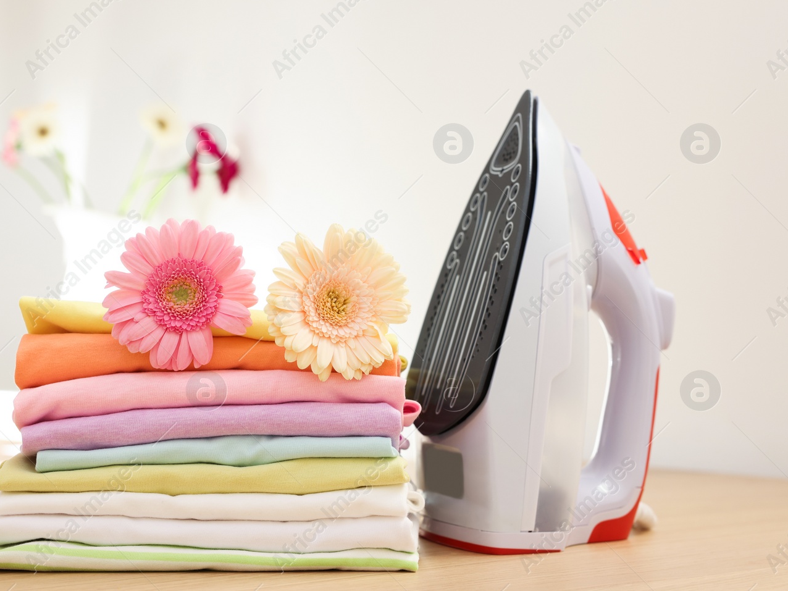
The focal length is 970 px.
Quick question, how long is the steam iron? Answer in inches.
11.8
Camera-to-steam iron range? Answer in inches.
24.3
